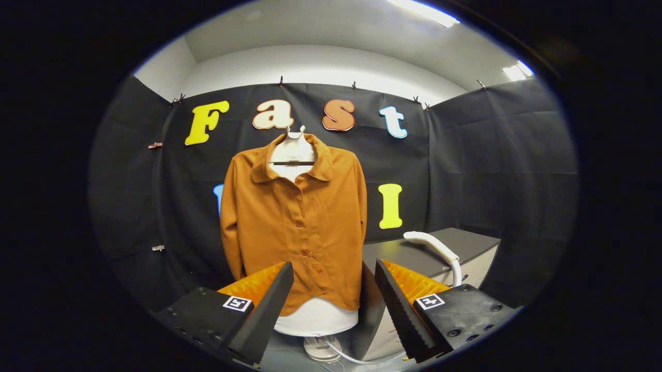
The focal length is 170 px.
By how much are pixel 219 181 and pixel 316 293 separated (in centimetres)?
77.6

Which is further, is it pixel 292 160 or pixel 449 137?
pixel 449 137

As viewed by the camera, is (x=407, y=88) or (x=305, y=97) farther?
(x=407, y=88)

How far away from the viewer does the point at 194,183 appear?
0.705 m

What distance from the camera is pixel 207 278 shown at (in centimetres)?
69.7

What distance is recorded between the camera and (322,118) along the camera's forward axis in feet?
3.040

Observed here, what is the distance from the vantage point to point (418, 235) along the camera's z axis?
556 millimetres

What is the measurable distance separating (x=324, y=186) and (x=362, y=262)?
29.5 centimetres

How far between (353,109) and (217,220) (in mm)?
1119

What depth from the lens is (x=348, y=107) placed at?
963mm

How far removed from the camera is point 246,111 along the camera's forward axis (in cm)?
79.1

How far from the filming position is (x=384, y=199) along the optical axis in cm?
101.5

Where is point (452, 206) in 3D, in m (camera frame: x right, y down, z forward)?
(0.858, 0.117, 1.021)

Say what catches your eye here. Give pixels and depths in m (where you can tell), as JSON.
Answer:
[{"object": "counter", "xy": [465, 243], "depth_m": 0.487}, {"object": "black cloth wall", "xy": [496, 166]}, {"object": "white ceiling", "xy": [310, 26]}, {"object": "white wall", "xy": [321, 64]}]

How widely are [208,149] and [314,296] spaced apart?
0.968 meters

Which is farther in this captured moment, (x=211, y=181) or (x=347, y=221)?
(x=211, y=181)

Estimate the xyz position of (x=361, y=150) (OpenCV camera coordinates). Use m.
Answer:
(0.160, -0.295, 0.990)

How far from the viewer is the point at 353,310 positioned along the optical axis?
432 mm
